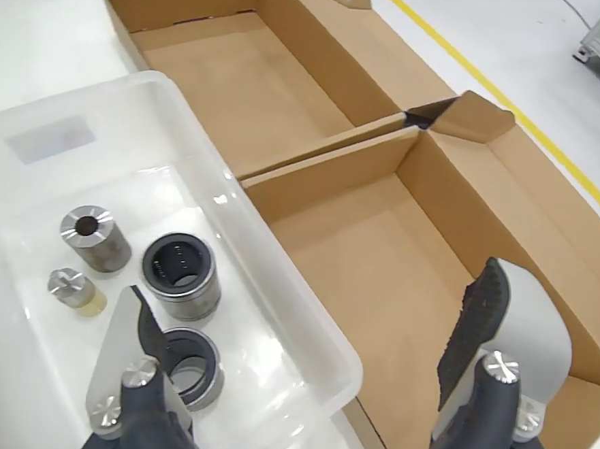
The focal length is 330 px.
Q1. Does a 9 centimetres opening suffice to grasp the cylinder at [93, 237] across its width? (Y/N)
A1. Y

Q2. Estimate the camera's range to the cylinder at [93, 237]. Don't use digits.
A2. twenty-five centimetres

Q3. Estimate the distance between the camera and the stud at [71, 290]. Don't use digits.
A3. twenty-four centimetres

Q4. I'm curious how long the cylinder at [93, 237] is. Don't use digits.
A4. six centimetres

